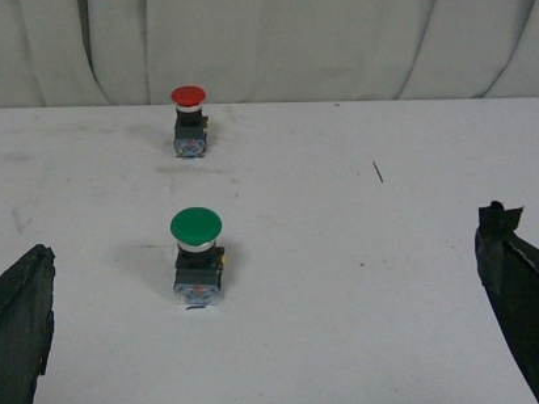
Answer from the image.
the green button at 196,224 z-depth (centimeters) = 39.1
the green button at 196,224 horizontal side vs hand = left
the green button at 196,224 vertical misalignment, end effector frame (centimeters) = down by 18.7
